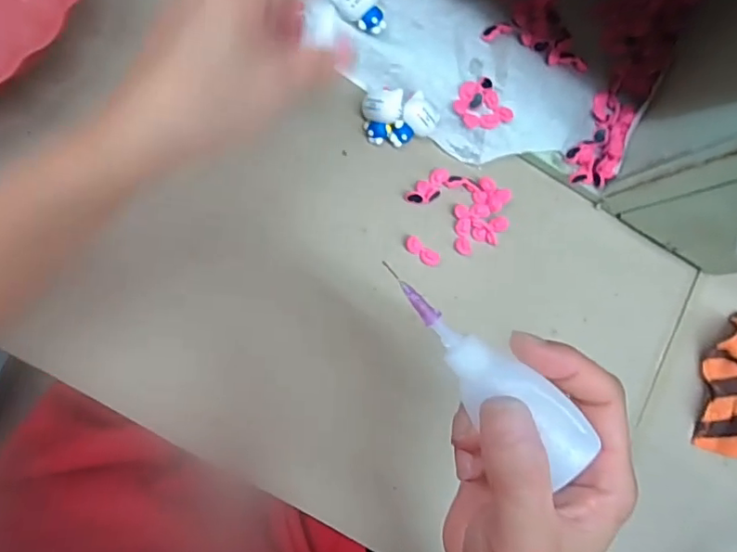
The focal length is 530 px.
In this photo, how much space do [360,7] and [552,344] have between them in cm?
23.4

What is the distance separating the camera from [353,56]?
338 millimetres

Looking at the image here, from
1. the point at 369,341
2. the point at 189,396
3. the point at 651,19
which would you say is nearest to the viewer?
the point at 189,396

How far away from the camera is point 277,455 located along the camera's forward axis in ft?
1.077

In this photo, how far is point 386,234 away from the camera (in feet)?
1.163

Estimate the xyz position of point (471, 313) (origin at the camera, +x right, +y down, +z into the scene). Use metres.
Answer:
(0.065, 0.024, 0.360)

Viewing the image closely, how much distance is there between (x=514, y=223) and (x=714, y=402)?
186 mm

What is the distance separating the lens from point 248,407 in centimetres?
32.9

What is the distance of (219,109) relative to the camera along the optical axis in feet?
0.701

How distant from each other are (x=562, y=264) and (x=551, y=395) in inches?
7.60

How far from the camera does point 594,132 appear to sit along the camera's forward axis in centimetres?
37.2

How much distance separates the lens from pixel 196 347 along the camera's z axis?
1.046ft

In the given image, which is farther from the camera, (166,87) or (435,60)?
(435,60)

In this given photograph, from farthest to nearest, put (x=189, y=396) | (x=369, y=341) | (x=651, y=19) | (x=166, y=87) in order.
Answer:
(x=651, y=19) > (x=369, y=341) > (x=189, y=396) > (x=166, y=87)

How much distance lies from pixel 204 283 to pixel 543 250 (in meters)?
0.230

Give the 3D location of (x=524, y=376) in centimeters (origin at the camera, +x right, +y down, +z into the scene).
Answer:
(5.7, 3.7, 20.8)

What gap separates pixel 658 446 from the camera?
39.5cm

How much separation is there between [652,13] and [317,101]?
25.0 centimetres

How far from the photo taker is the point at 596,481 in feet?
0.706

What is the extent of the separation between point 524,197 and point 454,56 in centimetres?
10.6

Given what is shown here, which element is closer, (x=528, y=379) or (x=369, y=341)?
(x=528, y=379)

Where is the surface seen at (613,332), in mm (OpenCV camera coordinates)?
(166, 39, 389)

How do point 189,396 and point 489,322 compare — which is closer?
point 189,396
